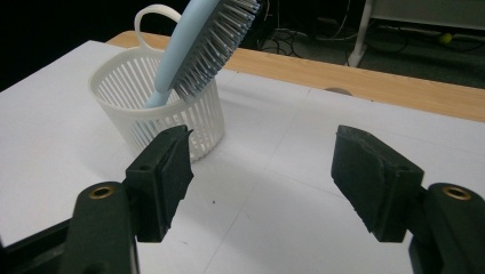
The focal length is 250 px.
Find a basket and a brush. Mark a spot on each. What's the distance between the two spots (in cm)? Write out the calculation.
Basket: at (121, 80), depth ≈ 29.8 cm
Brush: at (216, 19), depth ≈ 16.1 cm
Gap across the image ≈ 12.8 cm
Depth gap = 29.8 − 16.1 = 13.7 cm
Total distance = √(gap across the image² + depth gap²) = √(12.8² + 13.7²) = 18.7 cm
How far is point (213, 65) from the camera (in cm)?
18.6
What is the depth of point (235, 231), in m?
0.225
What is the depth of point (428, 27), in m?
1.567
